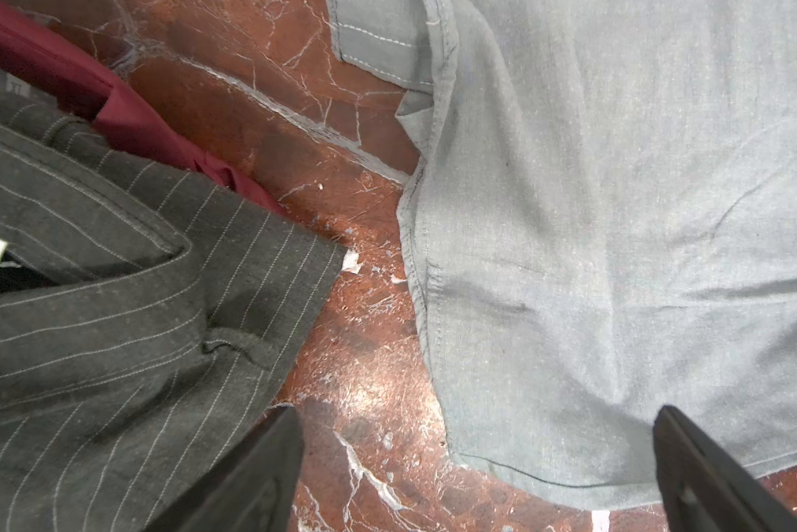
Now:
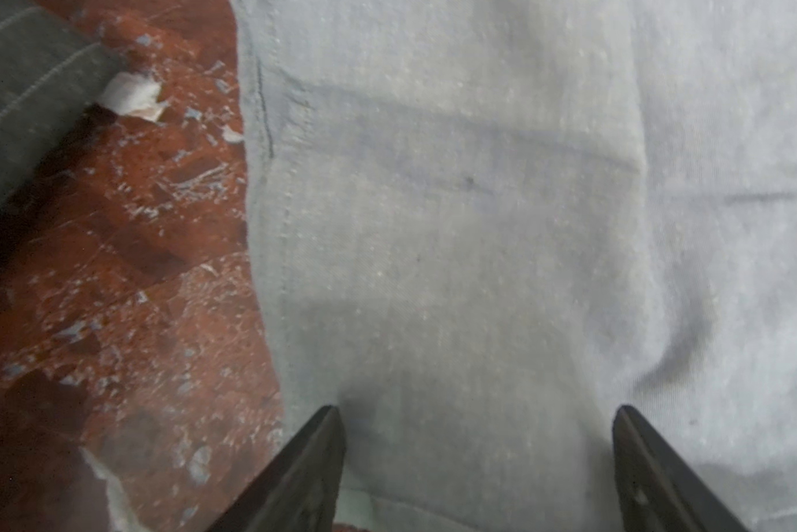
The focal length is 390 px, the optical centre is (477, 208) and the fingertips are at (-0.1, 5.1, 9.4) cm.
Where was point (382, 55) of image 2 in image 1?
[479, 249]
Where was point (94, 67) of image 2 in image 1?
[338, 259]
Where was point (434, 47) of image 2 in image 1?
[505, 246]
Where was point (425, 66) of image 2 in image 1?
[501, 256]
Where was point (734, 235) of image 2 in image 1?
[662, 328]
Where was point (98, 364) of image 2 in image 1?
[338, 393]
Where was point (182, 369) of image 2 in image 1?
[377, 396]
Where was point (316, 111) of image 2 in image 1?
[447, 278]
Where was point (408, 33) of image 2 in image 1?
[492, 238]
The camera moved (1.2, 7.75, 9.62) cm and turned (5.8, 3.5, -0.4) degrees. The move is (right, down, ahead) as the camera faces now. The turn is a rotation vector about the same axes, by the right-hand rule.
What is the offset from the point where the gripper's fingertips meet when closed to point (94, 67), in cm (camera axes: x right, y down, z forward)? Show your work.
Same point in image 1: (338, 259)
Lens distortion: small, but non-square pixels can throw off triangulation
Estimated depth ≈ 9.8 cm
Right of the camera ≈ -9.7 cm
Down from the camera ≈ -3.3 cm
From the fingertips = (right, down, depth) - fingertips = (-9.7, -3.3, 9.8) - (-0.1, 5.1, 9.4) = (-9.6, -8.4, 0.4) cm
Between the fingers? no
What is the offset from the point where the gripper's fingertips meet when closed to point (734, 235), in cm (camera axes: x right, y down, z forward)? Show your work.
Same point in image 1: (662, 328)
Lens distortion: small, but non-square pixels can throw off triangulation
Estimated depth ≈ 11.8 cm
Right of the camera = (x - centre x) * depth / focal length = (734 - 477) * 11.8 / 390 = 7.8 cm
Down from the camera = (y - centre y) * depth / focal length = (235 - 208) * 11.8 / 390 = 0.8 cm
From the fingertips = (right, down, depth) - fingertips = (7.8, 0.8, 11.8) - (-0.1, 5.1, 9.4) = (7.9, -4.3, 2.4) cm
Between the fingers? no
